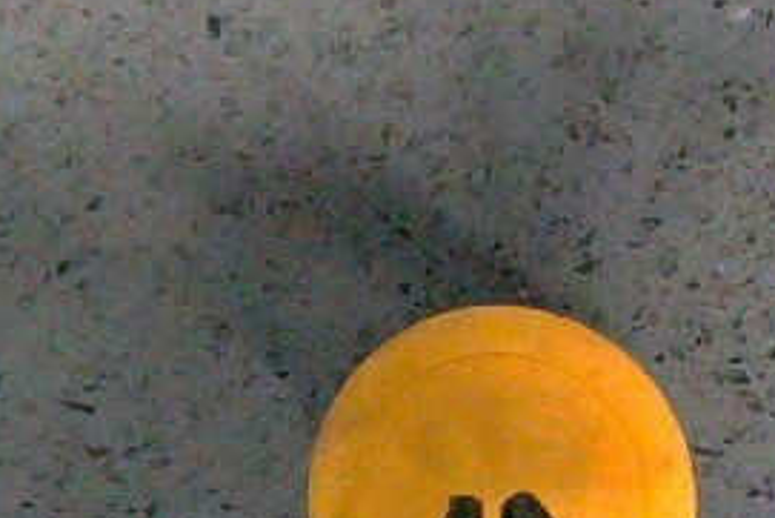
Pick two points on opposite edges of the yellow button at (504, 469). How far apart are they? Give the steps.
Actual span ≈ 3.8 cm
Endpoints: (309, 480), (694, 460)
Span in pixels = sqrt((694 - 309)^2 + (480 - 460)^2) = 386 px
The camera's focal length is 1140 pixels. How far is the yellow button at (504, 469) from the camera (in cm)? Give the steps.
Depth = focal length * actual span / span in pixels = 1140 * 3.8 / 386 = 11.2 cm
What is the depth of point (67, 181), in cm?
19.9
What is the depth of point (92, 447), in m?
0.190
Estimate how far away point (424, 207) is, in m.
0.191
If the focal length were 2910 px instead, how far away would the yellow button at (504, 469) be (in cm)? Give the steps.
Depth = focal length * actual span / span in pixels = 2910 * 3.8 / 386 = 28.6 cm
